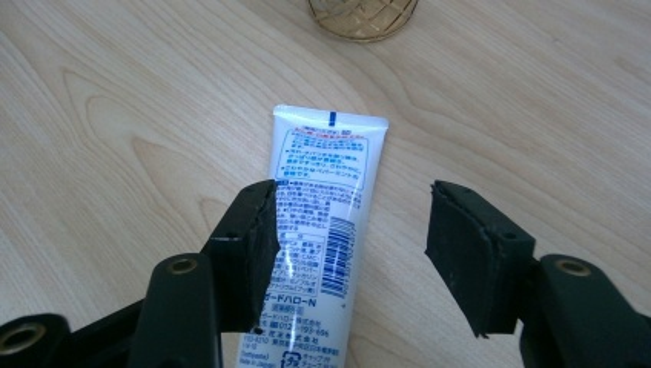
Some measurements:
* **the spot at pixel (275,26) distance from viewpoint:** 21 cm
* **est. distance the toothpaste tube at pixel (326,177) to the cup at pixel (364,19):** 10 cm
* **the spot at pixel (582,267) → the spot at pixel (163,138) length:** 19 cm
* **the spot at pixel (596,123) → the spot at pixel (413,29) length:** 12 cm
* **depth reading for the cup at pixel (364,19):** 19 cm
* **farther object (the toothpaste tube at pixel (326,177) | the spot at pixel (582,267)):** the toothpaste tube at pixel (326,177)
